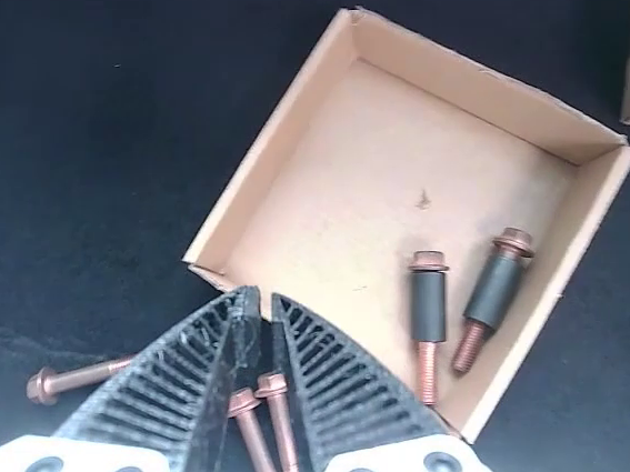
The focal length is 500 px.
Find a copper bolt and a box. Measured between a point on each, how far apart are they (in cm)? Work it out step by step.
Copper bolt: pixel (242, 401), depth ≈ 25.9 cm
Box: pixel (398, 148), depth ≈ 28.3 cm
Gap across the image ≈ 15.9 cm
Depth gap = 28.3 − 25.9 = 2.4 cm
Distance = √(gap across the image² + depth gap²) = √(15.9² + 2.4²) = 16.1 cm
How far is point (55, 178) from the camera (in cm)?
31.1
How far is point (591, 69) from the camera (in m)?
0.279
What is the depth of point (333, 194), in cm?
28.4
